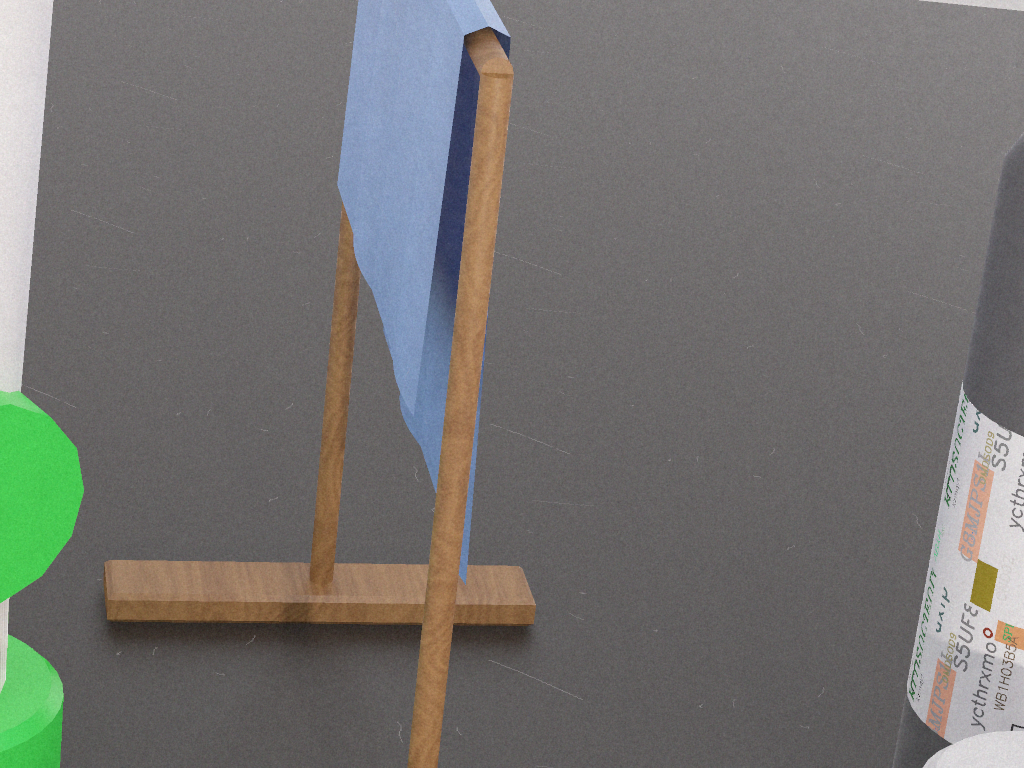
Operator: What's the range from the camera to the spot at (46, 502)?
Robot: 90 centimeters.
Operator: What is the distance between the camera and the spot at (269, 613)?
Robot: 107 centimeters.
Operator: Going by depth from the camera, is the spot at (964, 637) the nearer one relative to the spot at (457, 545)? Reply YES or NO.
Robot: NO.
Operator: The spot at (61, 352) is it farther from camera than the spot at (286, 565)? Reply YES or NO.
Robot: YES.
Operator: what is distance of the spot at (66, 590) to the camera
Robot: 109 centimeters.
